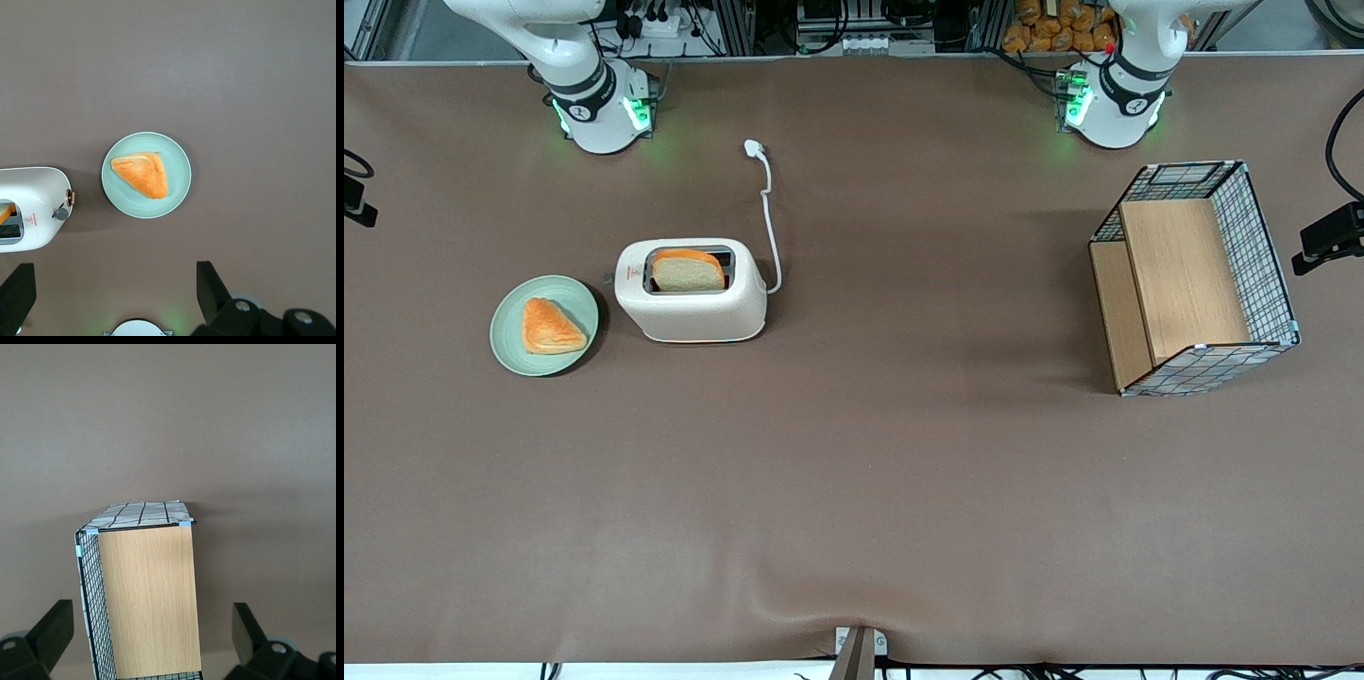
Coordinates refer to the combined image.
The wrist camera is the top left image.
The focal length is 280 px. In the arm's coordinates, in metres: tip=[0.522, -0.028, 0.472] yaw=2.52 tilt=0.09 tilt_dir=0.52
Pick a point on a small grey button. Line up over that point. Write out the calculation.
Small grey button: pixel (60, 214)
Where the gripper would land: (139, 145)
Error right in the picture ≈ -0.145 m
Error up in the picture ≈ -0.105 m
Picture right, in the arm's axes = (cos(yaw), sin(yaw)) = (cos(2.52), sin(2.52)) = (-0.813, 0.582)
Picture up, in the arm's axes = (-sin(yaw), cos(yaw)) = (-0.582, -0.813)
Move = error right × picture right + error up × picture up = -0.145 × (-0.813, 0.582) + (-0.105) × (-0.582, -0.813) = (0.179, 0.001) m
Target = tip + move = (0.522, -0.028) + (0.179, 0.001) = (0.701, -0.027) m
Distance to move = √(0.179² + 0.001²) = 0.179 m
Lined up to begin with (within 0.02 m)? 0.179 ≥ 0.02, so no
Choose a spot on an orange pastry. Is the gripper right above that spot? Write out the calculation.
Orange pastry: pixel (143, 174)
Where the gripper would land: (139, 145)
Error right in the picture ≈ 0.008 m
Error up in the picture ≈ -0.057 m
Picture right, in the arm's axes = (cos(yaw), sin(yaw)) = (cos(2.52), sin(2.52)) = (-0.813, 0.582)
Picture up, in the arm's axes = (-sin(yaw), cos(yaw)) = (-0.582, -0.813)
Move = error right × picture right + error up × picture up = 0.008 × (-0.813, 0.582) + (-0.057) × (-0.582, -0.813) = (0.027, 0.051) m
Target = tip + move = (0.522, -0.028) + (0.027, 0.051) = (0.549, 0.023) m
Distance to move = √(0.027² + 0.051²) = 0.058 m
Lined up (within 0.02 m)? 0.058 ≥ 0.02, so no
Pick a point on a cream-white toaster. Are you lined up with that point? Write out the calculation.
Cream-white toaster: pixel (11, 190)
Where the gripper would land: (139, 145)
Error right in the picture ≈ -0.225 m
Error up in the picture ≈ -0.055 m
Picture right, in the arm's axes = (cos(yaw), sin(yaw)) = (cos(2.52), sin(2.52)) = (-0.813, 0.582)
Picture up, in the arm's axes = (-sin(yaw), cos(yaw)) = (-0.582, -0.813)
Move = error right × picture right + error up × picture up = -0.225 × (-0.813, 0.582) + (-0.055) × (-0.582, -0.813) = (0.215, -0.086) m
Target = tip + move = (0.522, -0.028) + (0.215, -0.086) = (0.737, -0.114) m
Distance to move = √(0.215² + (-0.086)²) = 0.232 m
Lined up (within 0.02 m)? 0.232 ≥ 0.02, so no
